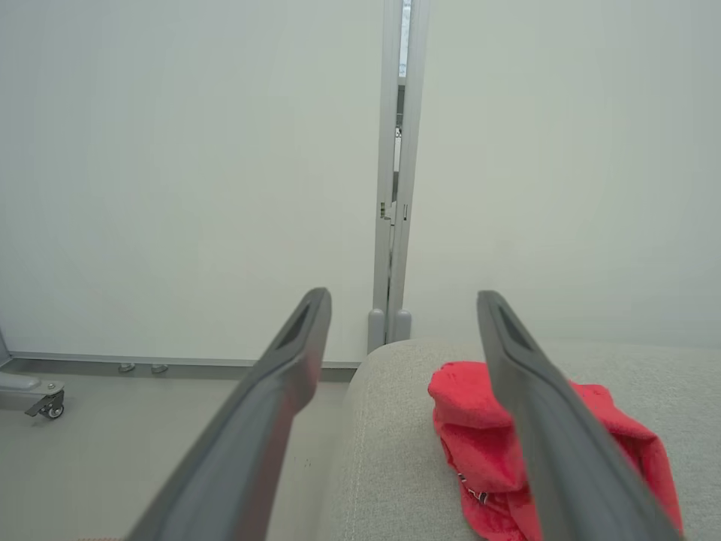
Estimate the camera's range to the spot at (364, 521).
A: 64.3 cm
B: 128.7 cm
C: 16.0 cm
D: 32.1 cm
D
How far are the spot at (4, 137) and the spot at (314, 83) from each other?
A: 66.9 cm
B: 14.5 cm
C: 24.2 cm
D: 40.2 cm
A
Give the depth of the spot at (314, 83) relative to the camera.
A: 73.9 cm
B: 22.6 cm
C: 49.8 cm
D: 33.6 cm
A
